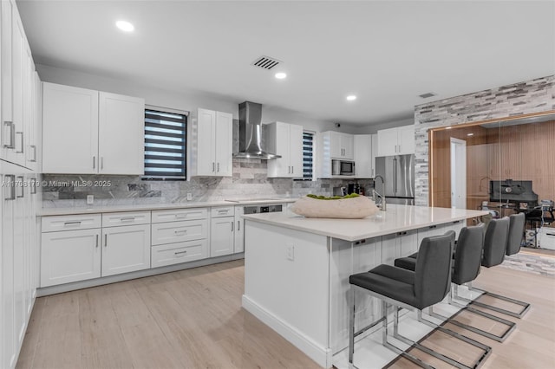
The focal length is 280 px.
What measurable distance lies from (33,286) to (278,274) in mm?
2335

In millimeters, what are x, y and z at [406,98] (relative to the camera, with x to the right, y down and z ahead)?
(2109, -1413, 4637)

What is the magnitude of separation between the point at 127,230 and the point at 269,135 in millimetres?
2937

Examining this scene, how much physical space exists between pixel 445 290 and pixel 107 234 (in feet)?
11.2

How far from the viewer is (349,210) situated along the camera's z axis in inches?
90.9

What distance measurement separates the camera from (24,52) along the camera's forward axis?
6.87ft

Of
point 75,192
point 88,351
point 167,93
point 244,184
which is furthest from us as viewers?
point 244,184

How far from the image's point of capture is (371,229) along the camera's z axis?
6.05 feet

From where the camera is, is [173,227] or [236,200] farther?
[236,200]

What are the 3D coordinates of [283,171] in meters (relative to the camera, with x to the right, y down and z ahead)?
(0.11, -0.24, 5.32)

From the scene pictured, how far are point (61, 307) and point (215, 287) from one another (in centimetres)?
148

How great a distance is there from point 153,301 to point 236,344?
123 centimetres

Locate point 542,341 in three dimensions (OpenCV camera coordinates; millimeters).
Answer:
(2034, 1209, 2174)

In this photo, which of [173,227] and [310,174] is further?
[310,174]

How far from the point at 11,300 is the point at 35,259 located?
1.46 m

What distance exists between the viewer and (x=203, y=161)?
433 centimetres

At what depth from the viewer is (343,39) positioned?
8.97ft

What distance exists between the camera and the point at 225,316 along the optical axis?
2566 millimetres

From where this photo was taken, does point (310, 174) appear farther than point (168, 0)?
Yes

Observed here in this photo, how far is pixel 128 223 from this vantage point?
11.4ft

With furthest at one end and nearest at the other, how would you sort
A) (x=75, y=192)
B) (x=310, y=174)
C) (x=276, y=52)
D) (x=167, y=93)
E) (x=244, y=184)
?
(x=310, y=174), (x=244, y=184), (x=167, y=93), (x=75, y=192), (x=276, y=52)

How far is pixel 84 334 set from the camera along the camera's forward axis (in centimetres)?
226

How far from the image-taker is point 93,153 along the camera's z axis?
343 cm
